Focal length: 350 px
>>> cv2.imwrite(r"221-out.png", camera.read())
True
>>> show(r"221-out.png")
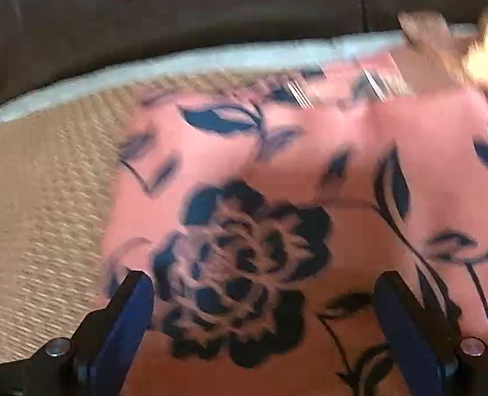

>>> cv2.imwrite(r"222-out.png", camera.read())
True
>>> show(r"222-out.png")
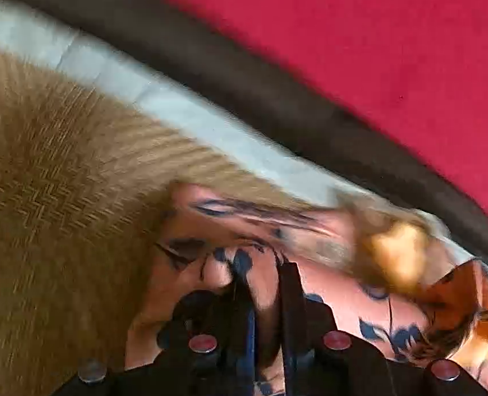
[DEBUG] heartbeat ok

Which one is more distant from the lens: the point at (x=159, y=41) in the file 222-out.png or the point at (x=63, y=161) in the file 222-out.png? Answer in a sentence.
That's the point at (x=159, y=41) in the file 222-out.png.
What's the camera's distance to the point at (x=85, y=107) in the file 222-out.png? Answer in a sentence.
I'd estimate 20.8 centimetres.
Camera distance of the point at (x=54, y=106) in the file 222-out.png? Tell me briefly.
Somewhere near 19.7 centimetres.
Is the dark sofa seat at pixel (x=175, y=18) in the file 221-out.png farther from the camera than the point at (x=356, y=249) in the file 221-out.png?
yep
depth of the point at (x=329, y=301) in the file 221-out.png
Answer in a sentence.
It's 14.6 centimetres away.
